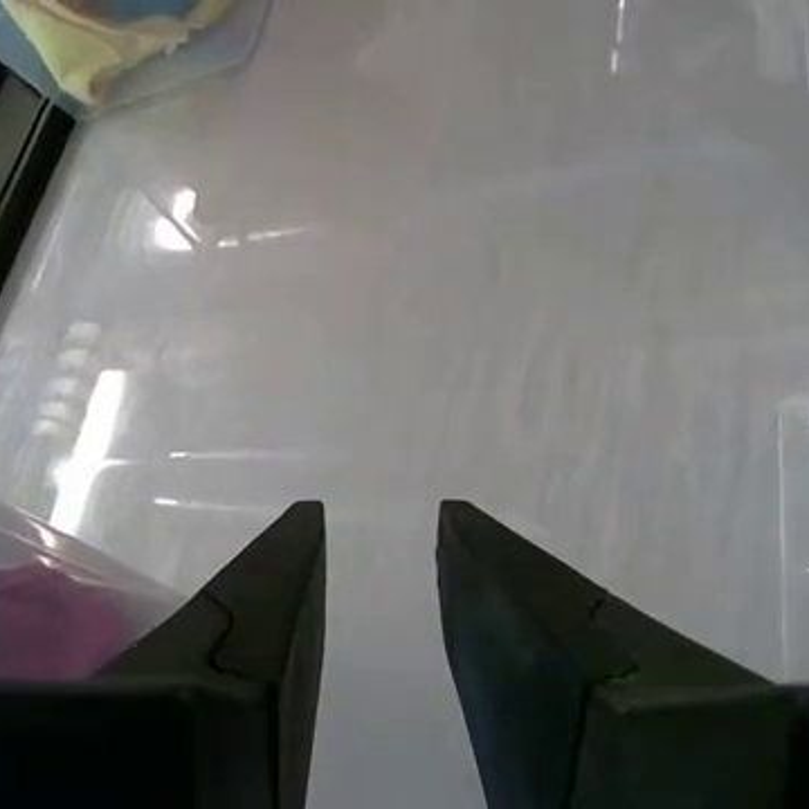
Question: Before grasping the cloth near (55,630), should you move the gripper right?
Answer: Nope

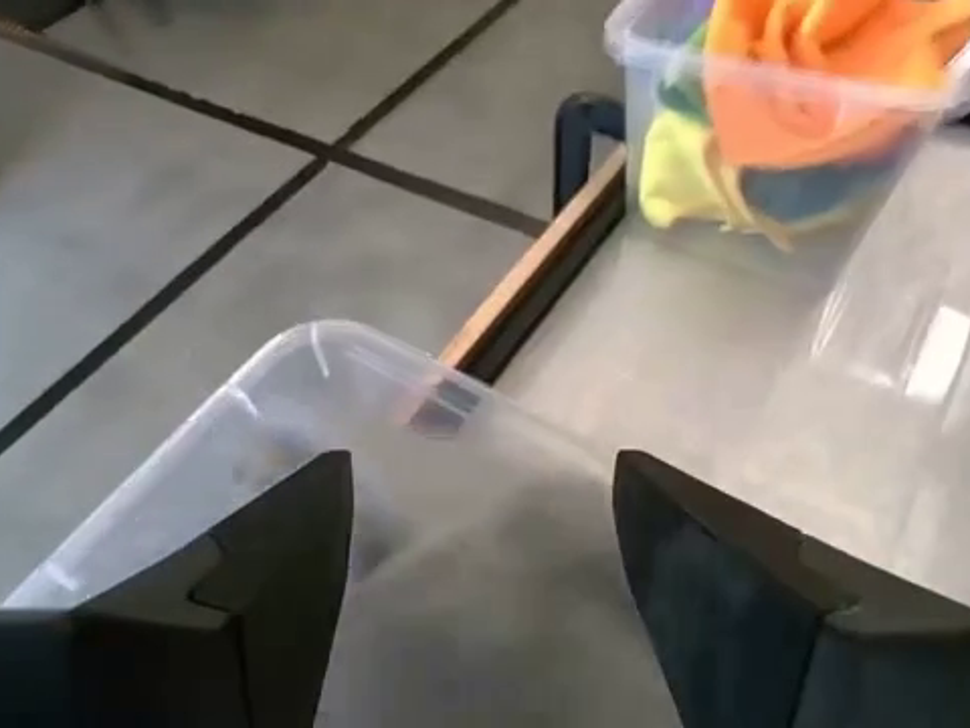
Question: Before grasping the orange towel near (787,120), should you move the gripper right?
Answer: Yep

